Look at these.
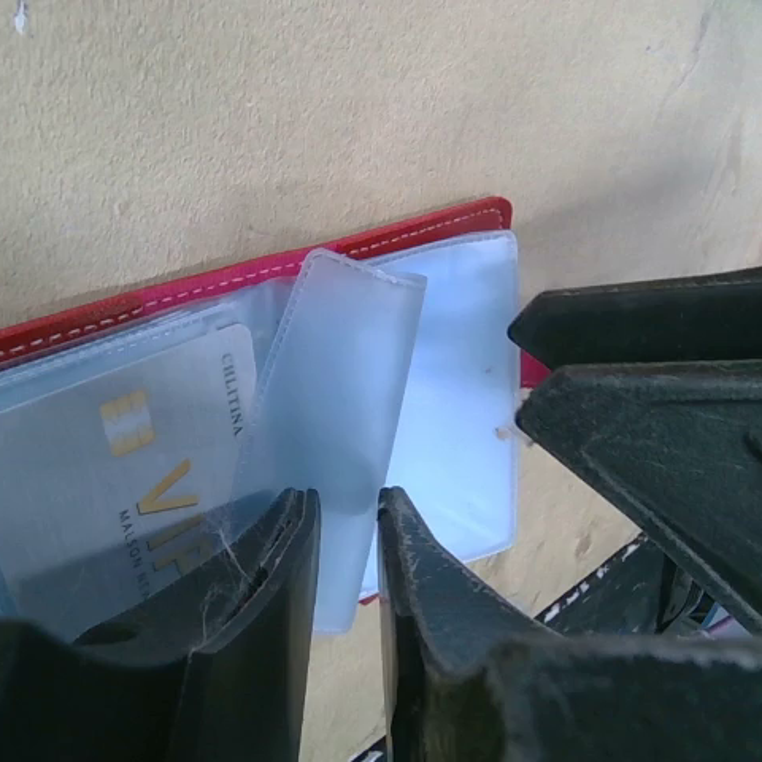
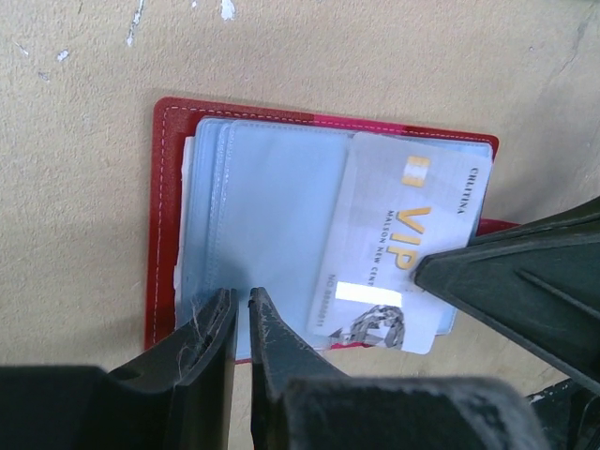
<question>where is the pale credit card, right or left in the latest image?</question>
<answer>right</answer>
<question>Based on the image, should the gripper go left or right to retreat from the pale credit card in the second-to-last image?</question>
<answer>right</answer>
